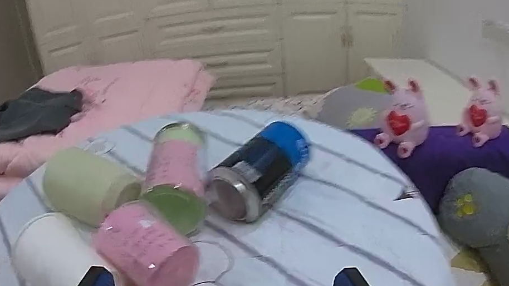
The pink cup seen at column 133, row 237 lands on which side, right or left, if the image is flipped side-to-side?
right

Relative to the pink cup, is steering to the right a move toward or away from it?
away from

